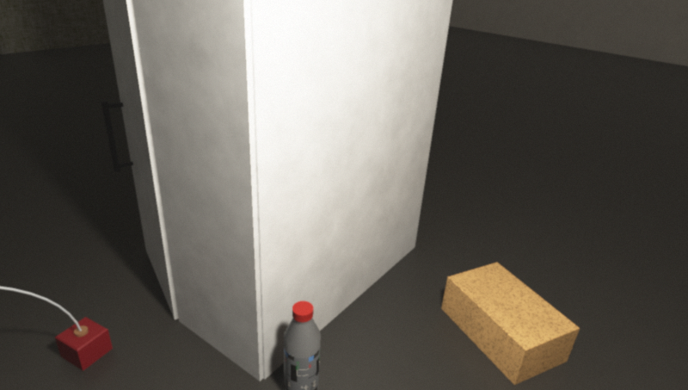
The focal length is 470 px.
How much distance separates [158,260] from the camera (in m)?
0.890

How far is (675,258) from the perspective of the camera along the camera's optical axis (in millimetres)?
1147

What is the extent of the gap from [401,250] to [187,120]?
0.594 metres

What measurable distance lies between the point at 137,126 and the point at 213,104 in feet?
0.833

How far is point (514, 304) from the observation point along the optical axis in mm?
844

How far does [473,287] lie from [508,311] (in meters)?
0.076

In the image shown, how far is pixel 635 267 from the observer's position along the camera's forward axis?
3.628 ft

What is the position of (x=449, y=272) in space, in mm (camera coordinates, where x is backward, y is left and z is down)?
(-1048, -234, 172)

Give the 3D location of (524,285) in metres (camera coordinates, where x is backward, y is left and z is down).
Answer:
(-0.893, -0.340, 0.171)

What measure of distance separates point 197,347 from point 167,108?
1.381ft

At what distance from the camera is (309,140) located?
0.655 meters

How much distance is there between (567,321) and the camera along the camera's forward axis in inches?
31.97

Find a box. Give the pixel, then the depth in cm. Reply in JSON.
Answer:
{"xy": [508, 321], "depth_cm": 80.4}

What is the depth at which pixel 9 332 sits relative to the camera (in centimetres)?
82.2

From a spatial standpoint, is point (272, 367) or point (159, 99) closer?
point (159, 99)

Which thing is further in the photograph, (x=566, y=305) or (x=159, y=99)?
(x=566, y=305)

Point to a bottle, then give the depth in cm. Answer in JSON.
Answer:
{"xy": [302, 354], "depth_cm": 67.5}

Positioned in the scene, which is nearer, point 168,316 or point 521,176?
point 168,316

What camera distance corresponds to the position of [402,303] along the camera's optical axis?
3.112ft
